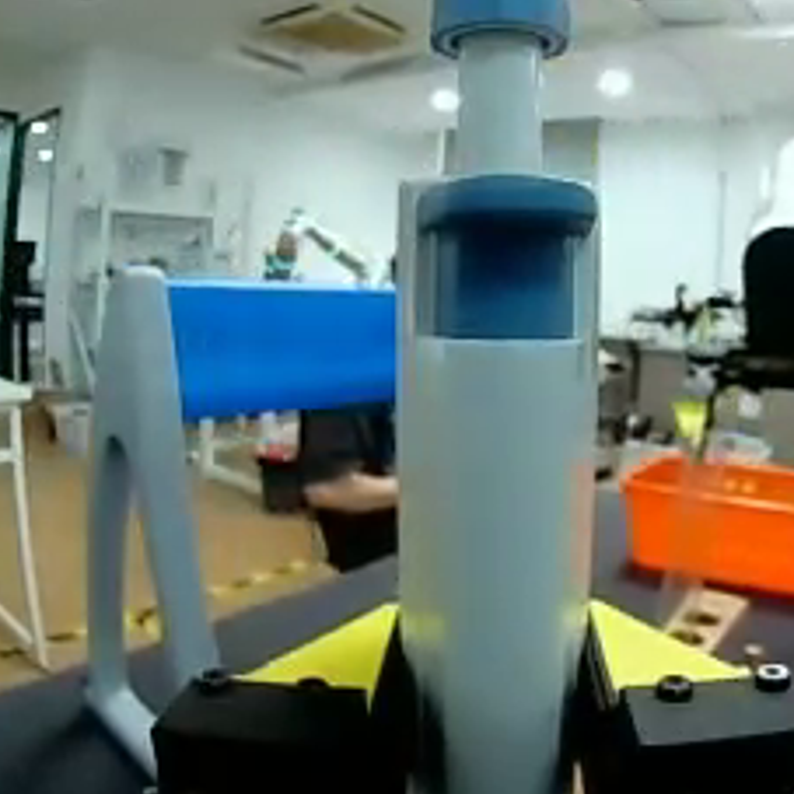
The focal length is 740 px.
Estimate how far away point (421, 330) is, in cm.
8.6
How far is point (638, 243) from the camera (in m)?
5.78
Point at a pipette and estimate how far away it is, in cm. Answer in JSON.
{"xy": [494, 578], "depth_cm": 8.0}
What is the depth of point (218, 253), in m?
5.05
